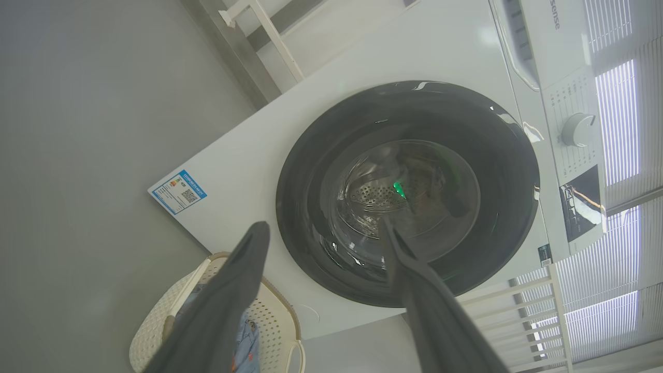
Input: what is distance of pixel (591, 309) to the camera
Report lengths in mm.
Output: Roughly 1507 millimetres
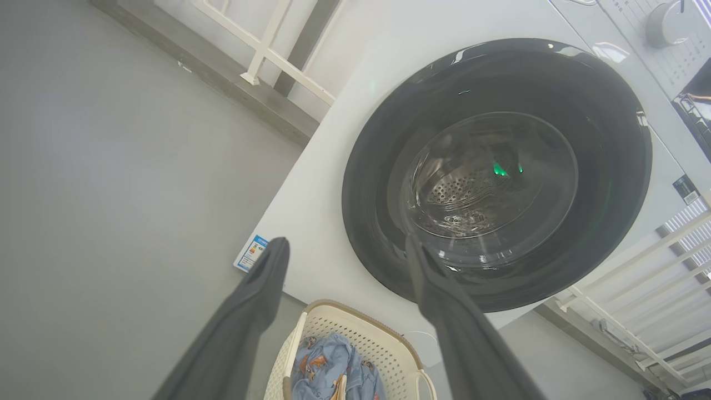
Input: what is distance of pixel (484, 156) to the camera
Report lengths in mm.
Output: Roughly 433 millimetres
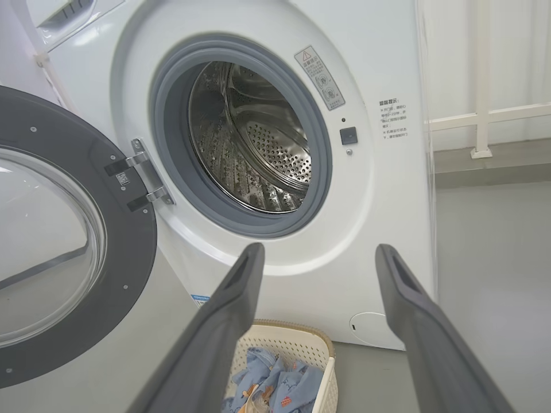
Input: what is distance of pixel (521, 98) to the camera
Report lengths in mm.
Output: Roughly 857 millimetres
